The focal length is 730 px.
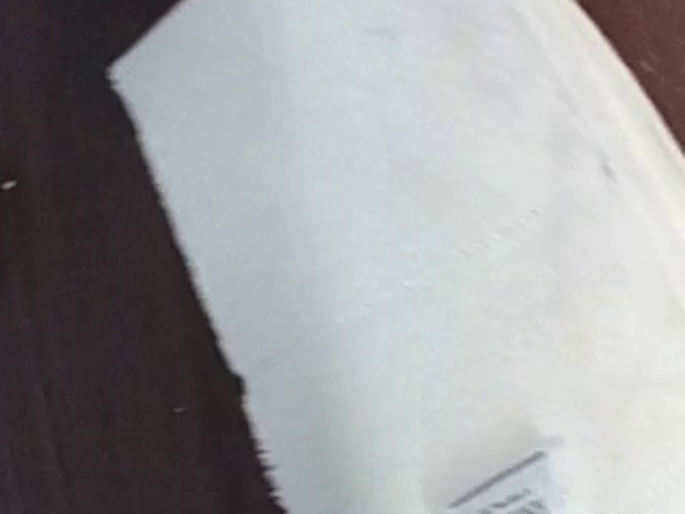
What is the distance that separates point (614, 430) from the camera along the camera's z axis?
0.166 meters

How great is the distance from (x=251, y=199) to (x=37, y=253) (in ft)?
0.376

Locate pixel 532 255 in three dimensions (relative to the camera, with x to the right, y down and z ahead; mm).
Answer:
(47, 0, 177)

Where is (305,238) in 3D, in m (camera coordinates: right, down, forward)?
(-0.011, -0.005, 0.209)

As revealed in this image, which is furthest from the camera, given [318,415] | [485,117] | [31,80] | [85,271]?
[31,80]

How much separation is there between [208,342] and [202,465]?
0.042m

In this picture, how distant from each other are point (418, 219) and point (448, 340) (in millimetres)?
33

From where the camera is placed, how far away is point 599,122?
17.2 centimetres

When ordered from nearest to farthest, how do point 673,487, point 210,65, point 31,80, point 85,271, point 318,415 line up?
point 673,487
point 318,415
point 210,65
point 85,271
point 31,80

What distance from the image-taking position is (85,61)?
269 mm

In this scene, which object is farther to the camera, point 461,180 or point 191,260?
point 191,260

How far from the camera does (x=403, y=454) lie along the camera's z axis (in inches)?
7.63

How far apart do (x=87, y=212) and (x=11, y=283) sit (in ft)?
0.186

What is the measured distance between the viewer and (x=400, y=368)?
195 millimetres

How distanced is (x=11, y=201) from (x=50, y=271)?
0.042 m

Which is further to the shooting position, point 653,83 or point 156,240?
point 156,240

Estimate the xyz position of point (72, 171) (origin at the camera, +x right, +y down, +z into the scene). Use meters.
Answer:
(-0.105, -0.034, 0.269)

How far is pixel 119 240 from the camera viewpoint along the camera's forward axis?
254mm

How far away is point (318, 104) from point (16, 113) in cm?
15.9

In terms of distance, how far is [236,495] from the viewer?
224mm

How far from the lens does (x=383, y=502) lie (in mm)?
196

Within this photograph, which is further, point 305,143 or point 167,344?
point 167,344

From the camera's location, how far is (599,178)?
0.171 m
